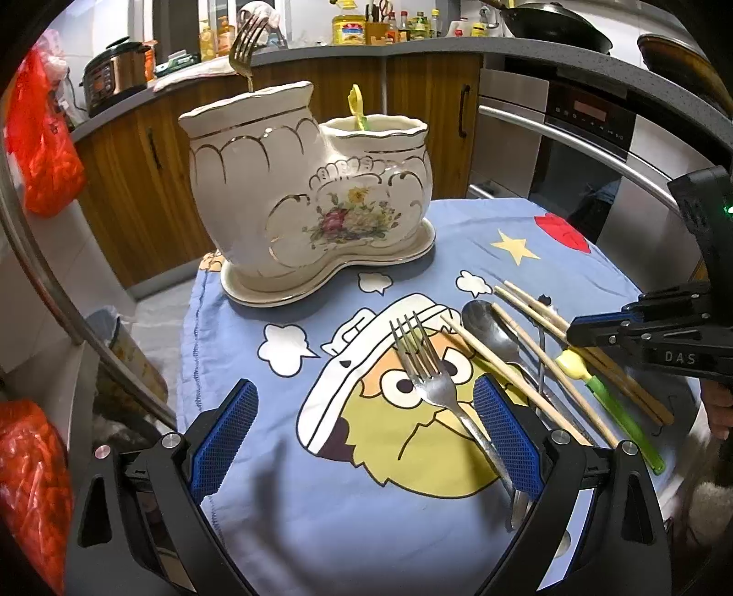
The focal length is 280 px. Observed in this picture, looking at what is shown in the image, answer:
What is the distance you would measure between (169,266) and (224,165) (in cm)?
108.8

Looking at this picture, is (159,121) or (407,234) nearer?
(407,234)

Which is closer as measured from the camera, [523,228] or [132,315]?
[523,228]

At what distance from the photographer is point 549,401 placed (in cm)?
14.6

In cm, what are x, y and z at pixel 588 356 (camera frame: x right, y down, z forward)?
(16.4, 4.0, 15.8)

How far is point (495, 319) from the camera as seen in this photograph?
0.185 meters

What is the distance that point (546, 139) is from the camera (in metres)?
0.413

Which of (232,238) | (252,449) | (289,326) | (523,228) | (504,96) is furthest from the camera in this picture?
(504,96)

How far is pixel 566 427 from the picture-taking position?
12.4 centimetres

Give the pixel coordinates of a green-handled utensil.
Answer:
(609, 399)

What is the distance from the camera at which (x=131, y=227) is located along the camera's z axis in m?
0.739

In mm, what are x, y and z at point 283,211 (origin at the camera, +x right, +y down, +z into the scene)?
(-47, -51, 147)

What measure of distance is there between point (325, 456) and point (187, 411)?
9.4 cm

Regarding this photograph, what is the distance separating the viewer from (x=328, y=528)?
0.341ft

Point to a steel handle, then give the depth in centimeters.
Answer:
(573, 138), 32.7 centimeters

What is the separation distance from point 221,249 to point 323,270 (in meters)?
0.076

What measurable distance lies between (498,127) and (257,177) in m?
0.626

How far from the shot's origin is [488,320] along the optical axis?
0.606ft

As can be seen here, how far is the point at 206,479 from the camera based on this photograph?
0.061m

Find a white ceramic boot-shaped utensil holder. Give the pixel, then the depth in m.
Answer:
(303, 197), 0.149 m

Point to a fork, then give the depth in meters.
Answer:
(426,367), 0.173 meters
